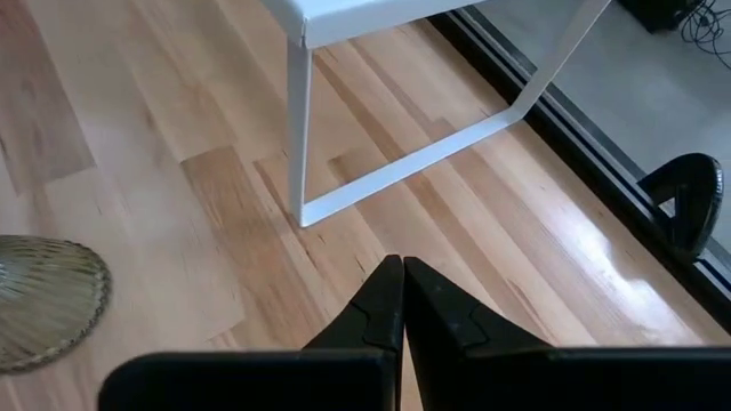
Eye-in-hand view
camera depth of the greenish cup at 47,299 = 0.17 meters
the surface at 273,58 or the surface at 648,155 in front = The surface at 273,58
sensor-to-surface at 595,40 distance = 2.04 meters
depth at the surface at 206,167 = 0.25 meters
